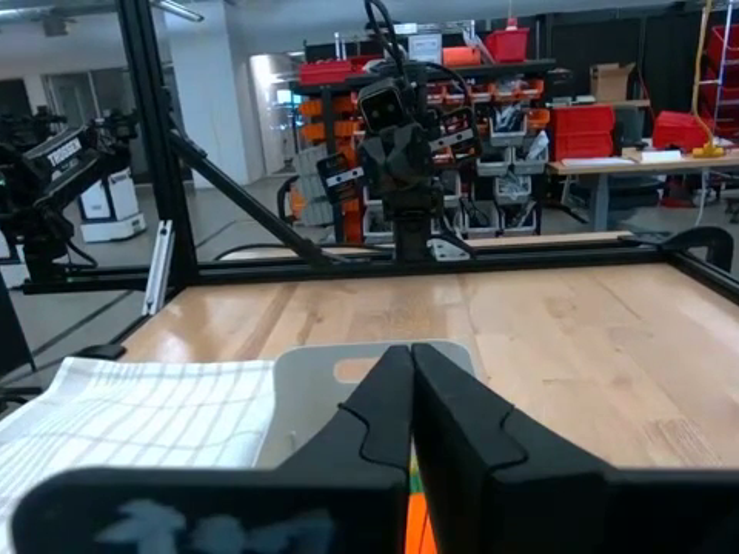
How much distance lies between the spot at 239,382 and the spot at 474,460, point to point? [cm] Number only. 40.9
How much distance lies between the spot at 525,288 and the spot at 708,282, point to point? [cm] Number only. 21.5
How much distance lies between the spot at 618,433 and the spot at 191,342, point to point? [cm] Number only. 42.8
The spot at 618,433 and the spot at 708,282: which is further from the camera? spot at 708,282
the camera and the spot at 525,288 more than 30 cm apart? yes
